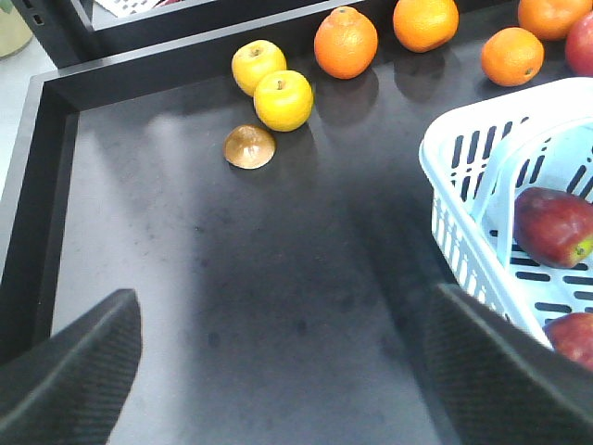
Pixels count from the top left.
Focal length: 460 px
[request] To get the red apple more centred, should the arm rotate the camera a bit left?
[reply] No
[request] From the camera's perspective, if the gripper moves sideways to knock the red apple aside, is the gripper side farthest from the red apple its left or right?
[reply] Left
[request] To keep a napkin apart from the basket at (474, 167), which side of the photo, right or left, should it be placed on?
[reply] Left
